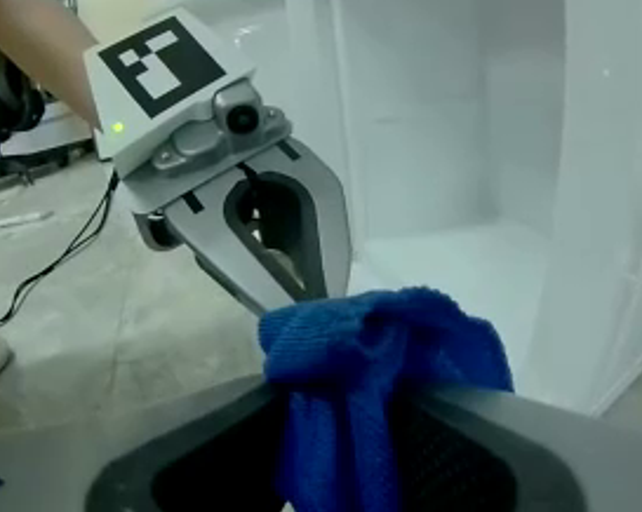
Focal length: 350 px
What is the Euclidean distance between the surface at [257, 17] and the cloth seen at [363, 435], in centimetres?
Estimated: 42.5 centimetres.

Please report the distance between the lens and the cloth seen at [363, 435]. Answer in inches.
4.0 inches or so.

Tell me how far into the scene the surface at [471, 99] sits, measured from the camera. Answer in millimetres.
It's roughly 346 millimetres from the lens.

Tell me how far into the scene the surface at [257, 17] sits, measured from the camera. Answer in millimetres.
That's 354 millimetres.

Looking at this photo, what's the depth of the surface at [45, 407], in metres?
It's roughly 0.320 metres from the lens.

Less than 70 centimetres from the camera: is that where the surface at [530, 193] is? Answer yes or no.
Yes.

